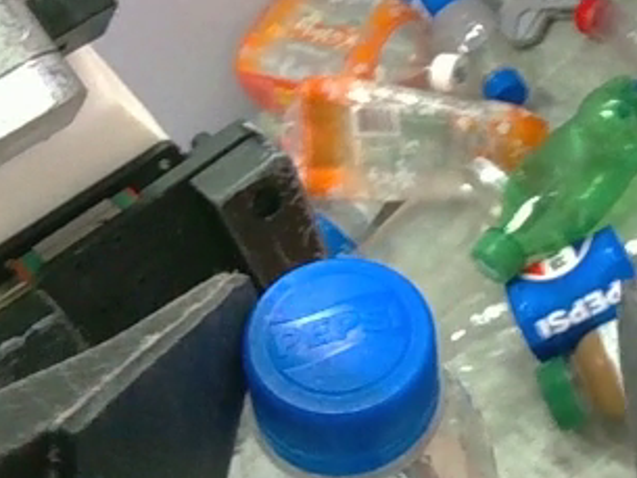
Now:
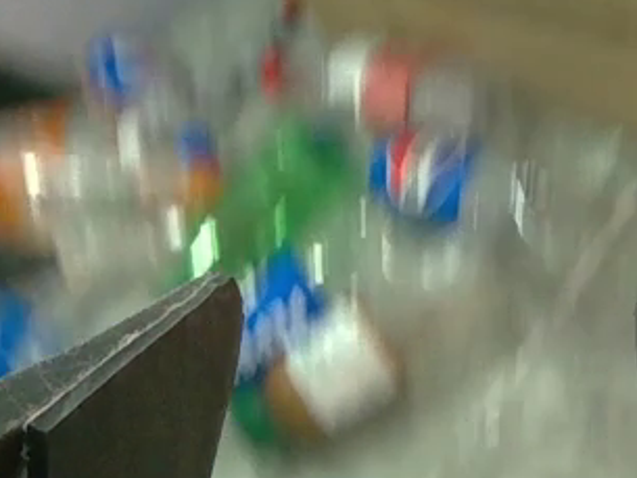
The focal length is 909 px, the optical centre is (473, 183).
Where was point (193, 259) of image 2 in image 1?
[514, 211]
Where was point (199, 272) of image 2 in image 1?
[520, 226]
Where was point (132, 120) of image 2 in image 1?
[448, 40]
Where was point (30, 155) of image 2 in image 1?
[352, 65]
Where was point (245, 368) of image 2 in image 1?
[557, 333]
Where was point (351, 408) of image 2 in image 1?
out of view
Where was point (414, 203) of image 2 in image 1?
out of view
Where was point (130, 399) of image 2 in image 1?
on the gripper
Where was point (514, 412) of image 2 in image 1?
out of view
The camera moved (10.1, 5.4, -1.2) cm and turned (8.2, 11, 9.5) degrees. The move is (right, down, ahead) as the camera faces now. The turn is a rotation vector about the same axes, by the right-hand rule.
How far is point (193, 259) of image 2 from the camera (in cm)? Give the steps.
Same point in image 1: (514, 211)
Lens distortion: small
Corrected for the turn = (514, 211) rotated by (-8.2, -11, -9.5) degrees = (354, 351)
Shift in x = 354 - 193 = 161 px
Pixels from centre = 354 - 473 = -119 px
Depth = (focal length * move right - pixels from centre * move ahead) / shift = (909 * 10.1 - (-119) * (-1.2)) / 161 = (9180.9 - 142.8) / 161 = 9038.1 / 161 = 56.1 cm
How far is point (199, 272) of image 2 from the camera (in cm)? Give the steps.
Same point in image 1: (520, 226)
Lens distortion: small
Corrected for the turn = (520, 226) rotated by (-8.2, -11, -9.5) degrees = (362, 365)
Shift in x = 362 - 199 = 163 px
Pixels from centre = 362 - 473 = -111 px
Depth = (focal length * move right - pixels from centre * move ahead) / shift = (909 * 10.1 - (-111) * (-1.2)) / 163 = (9180.9 - 133.2) / 163 = 9047.7 / 163 = 55.5 cm
